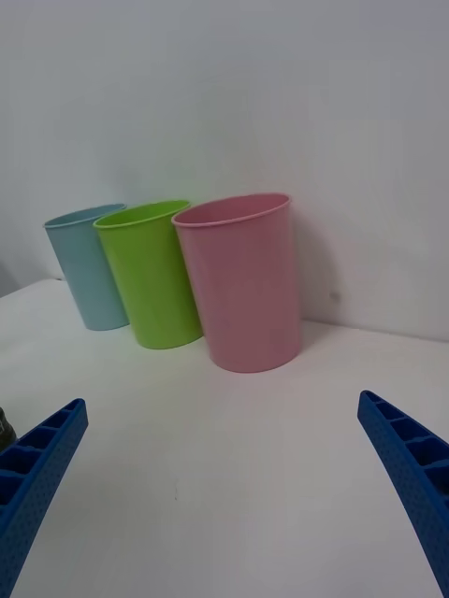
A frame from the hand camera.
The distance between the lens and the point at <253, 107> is 53 centimetres.
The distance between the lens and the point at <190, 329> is 63 centimetres.
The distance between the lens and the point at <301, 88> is 48 centimetres.
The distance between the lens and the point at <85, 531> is 35 centimetres.
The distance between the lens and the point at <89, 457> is 43 centimetres.
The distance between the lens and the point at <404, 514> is 31 centimetres.
